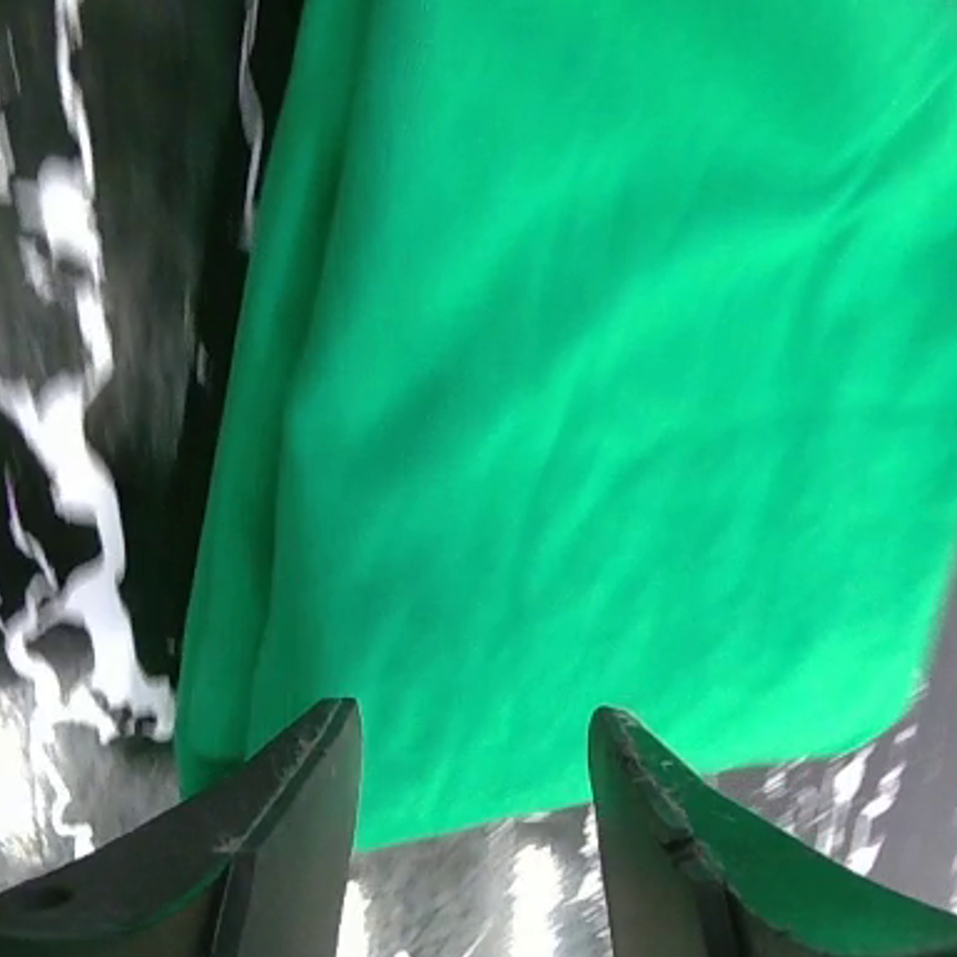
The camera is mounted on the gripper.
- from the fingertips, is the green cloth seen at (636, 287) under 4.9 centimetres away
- No.
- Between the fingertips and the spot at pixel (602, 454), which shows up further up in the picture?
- The spot at pixel (602, 454).
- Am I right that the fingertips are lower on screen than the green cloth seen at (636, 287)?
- Yes.
